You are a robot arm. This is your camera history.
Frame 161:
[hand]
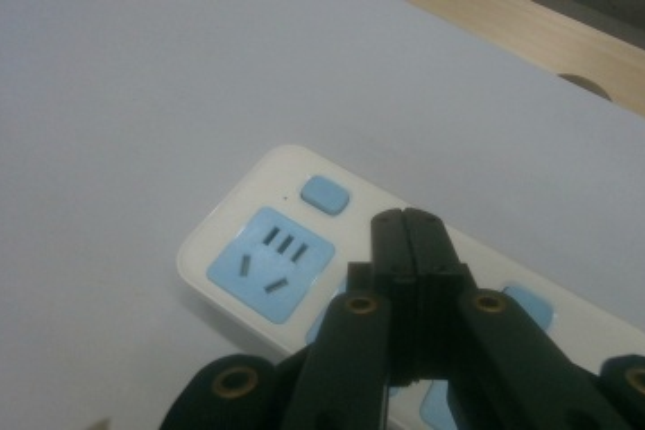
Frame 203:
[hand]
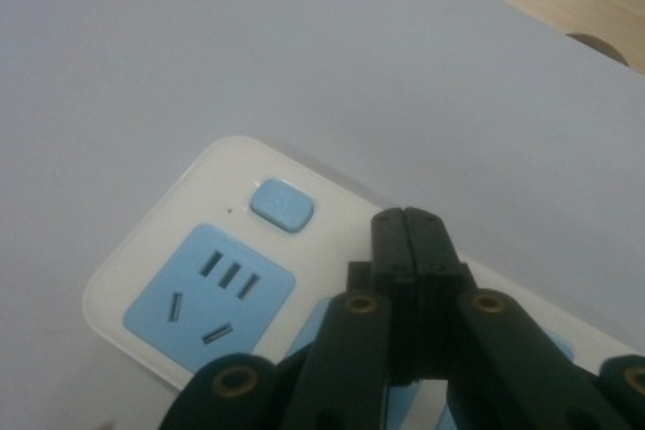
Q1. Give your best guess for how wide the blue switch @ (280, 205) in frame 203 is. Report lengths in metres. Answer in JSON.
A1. {"estimate_m": 0.013}

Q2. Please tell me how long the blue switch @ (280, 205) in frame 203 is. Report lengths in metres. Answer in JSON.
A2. {"estimate_m": 0.019}

